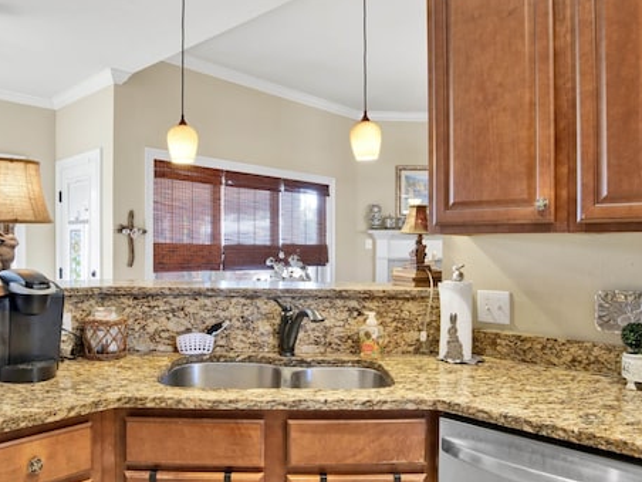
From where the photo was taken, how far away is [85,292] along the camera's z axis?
1819 mm

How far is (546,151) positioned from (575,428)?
72cm

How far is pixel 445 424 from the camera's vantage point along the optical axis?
137 centimetres

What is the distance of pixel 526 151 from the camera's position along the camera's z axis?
4.99 ft

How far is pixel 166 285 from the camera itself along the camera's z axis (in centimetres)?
195

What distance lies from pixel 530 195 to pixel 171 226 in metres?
3.34

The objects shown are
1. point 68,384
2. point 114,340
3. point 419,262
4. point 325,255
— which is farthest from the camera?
point 325,255

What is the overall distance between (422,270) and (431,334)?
26 cm

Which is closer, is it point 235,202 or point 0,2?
point 0,2

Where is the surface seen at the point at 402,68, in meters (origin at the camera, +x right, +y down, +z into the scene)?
(0.71, -1.52, 4.68)

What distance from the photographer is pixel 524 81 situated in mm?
1518

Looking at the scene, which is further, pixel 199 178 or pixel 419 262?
pixel 199 178

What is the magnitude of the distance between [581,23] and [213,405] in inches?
54.8

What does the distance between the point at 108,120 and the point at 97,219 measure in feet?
2.57

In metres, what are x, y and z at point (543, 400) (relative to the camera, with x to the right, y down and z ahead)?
(0.56, 0.40, 1.37)

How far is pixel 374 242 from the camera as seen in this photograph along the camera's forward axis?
6180mm

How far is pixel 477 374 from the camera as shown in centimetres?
163

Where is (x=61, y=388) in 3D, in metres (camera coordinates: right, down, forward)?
(-0.72, 0.41, 1.39)

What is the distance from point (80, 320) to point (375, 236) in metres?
4.59

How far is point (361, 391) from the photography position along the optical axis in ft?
4.69

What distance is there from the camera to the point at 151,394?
136 cm

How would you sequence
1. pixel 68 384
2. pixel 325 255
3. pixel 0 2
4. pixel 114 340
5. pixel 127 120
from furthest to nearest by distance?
1. pixel 325 255
2. pixel 127 120
3. pixel 0 2
4. pixel 114 340
5. pixel 68 384
